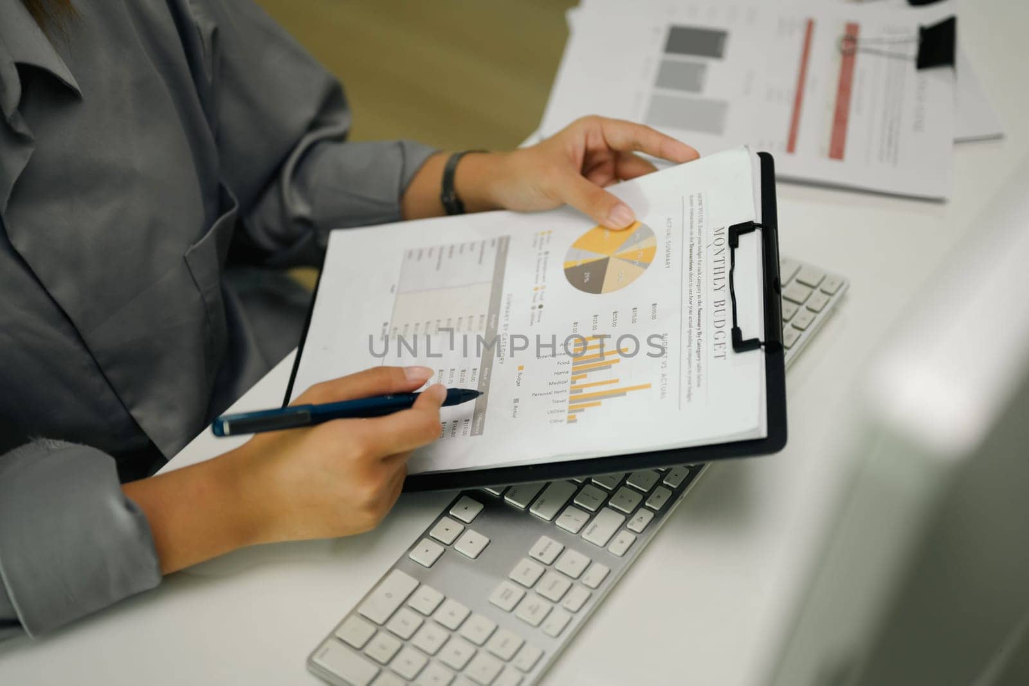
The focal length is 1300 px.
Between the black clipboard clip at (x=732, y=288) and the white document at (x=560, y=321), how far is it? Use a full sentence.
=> From the white document at (x=560, y=321) to the black clipboard clip at (x=732, y=288) it is 12cm.
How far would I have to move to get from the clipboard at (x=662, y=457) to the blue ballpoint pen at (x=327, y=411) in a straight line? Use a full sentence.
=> As the crow flies, the clipboard at (x=662, y=457) to the blue ballpoint pen at (x=327, y=411) is 20cm.
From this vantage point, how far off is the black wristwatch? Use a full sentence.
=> Measured from the camera, the black wristwatch is 104cm away.
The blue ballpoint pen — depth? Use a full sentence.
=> The blue ballpoint pen is at a depth of 78cm.
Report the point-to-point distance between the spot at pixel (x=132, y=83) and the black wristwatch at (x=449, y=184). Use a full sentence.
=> The black wristwatch at (x=449, y=184) lies at a distance from the spot at pixel (x=132, y=83) of about 25cm.
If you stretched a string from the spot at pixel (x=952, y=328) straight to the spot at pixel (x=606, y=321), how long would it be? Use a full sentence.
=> The 3D distance between the spot at pixel (x=952, y=328) and the spot at pixel (x=606, y=321) comes to 28cm.
